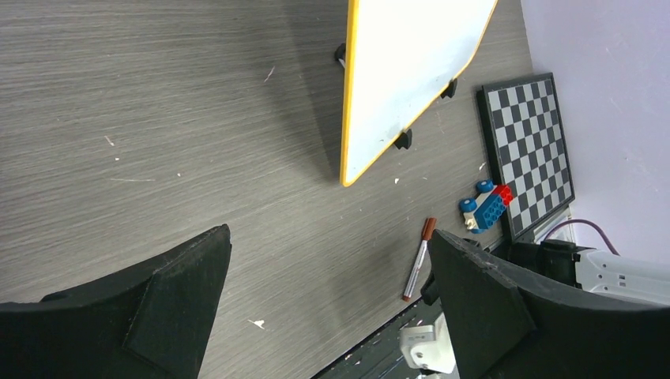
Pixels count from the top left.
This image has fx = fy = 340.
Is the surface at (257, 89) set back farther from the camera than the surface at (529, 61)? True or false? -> false
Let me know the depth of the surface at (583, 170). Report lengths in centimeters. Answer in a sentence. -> I'd estimate 81.7 cm.
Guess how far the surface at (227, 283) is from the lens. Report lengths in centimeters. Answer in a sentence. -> It's 37.2 cm away.
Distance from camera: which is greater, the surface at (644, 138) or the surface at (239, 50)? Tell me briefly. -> the surface at (644, 138)
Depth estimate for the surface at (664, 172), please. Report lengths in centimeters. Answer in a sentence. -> I'd say 70.2 cm.
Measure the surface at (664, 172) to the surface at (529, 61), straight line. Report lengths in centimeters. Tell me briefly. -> Just about 36.0 cm.
